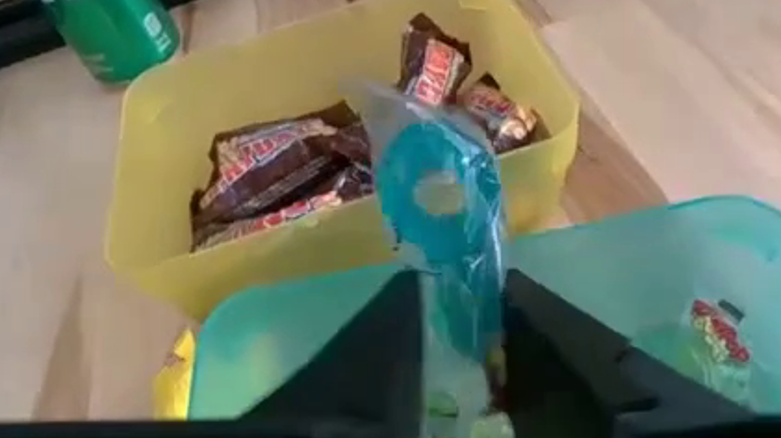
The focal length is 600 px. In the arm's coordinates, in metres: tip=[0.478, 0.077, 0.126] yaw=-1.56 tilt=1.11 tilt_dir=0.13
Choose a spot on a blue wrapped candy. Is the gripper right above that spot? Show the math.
Blue wrapped candy: pixel (440, 201)
Going straight down, the gripper lands at: (466, 293)
Gap right in the picture ~ -0.001 m
Gap up in the picture ~ 0.007 m
Picture right, in the arm's axes = (cos(yaw), sin(yaw)) = (cos(-1.56), sin(-1.56)) = (0.011, -1.000)
Picture up, in the arm's axes = (-sin(yaw), cos(yaw)) = (1.000, 0.011)
Move = gap right * picture right + gap up * picture up = -0.001 * (0.011, -1.000) + 0.007 * (1.000, 0.011) = (0.007, 0.001) m
Target = tip + move = (0.478, 0.077) + (0.007, 0.001) = (0.485, 0.078) m
Length of the move = sqrt(0.007**2 + 0.001**2) = 0.007 m
Lined up (within 0.02 m)? 0.007 < 0.02, so yes
